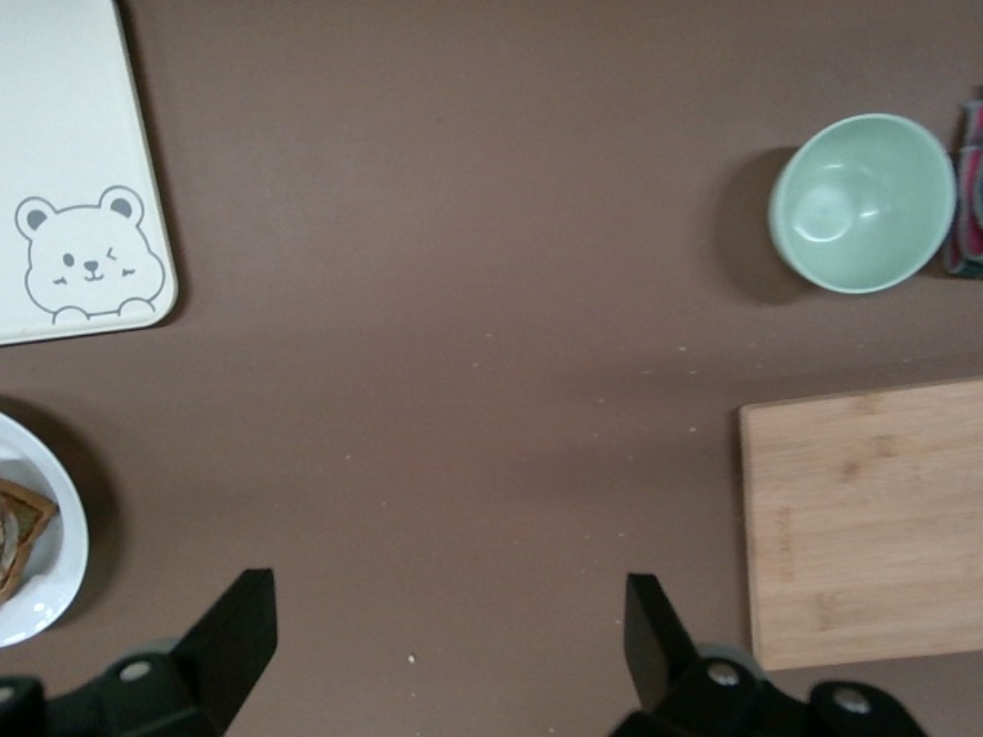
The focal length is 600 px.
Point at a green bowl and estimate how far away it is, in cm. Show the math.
Location: (863, 203)
Endpoints: (801, 149), (929, 259)
Apparent size = √((929 − 801)² + (259 − 149)²) = 169 px
Actual size ≈ 11.8 cm
Distance from the camera = focal length × actual size / apparent size = 600 × 11.8 / 169 = 41.9 cm
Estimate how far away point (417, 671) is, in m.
0.54
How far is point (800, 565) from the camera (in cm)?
49.5
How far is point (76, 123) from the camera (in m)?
0.46
